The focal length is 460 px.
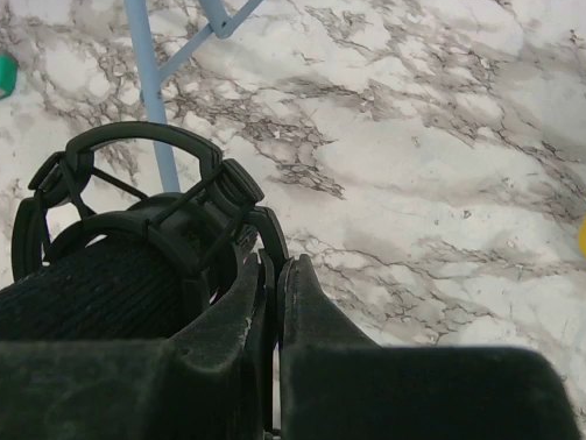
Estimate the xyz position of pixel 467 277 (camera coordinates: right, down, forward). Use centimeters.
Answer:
(13.8, 4.5, 35.8)

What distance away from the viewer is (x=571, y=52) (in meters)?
0.40

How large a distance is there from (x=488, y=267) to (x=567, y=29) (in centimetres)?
24.1

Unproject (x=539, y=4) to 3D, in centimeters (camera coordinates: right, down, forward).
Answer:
(23.7, -20.7, 42.1)

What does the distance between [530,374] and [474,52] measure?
1.469 ft

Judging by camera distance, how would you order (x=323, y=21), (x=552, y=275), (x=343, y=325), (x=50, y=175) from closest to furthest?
1. (x=343, y=325)
2. (x=50, y=175)
3. (x=552, y=275)
4. (x=323, y=21)

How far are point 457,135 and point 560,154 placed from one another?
85 millimetres

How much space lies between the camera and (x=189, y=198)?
0.448 ft

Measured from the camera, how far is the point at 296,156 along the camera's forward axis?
1.379 ft

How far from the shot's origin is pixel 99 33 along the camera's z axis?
0.52m

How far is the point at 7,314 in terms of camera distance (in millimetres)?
95

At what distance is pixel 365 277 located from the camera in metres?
0.37

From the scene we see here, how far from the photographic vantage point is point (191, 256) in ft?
0.42

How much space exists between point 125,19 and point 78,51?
0.07 m

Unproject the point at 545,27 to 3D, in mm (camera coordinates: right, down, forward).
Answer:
(237, -180, 412)

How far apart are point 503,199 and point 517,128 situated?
6.8 cm

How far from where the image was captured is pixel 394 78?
1.396ft

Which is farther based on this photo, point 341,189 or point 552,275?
point 341,189

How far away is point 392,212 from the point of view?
15.21 inches

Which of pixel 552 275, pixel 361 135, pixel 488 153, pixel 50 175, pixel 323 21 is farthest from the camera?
pixel 323 21

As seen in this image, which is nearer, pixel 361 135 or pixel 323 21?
pixel 361 135

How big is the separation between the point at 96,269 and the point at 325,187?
0.30 metres

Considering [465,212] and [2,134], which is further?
[2,134]
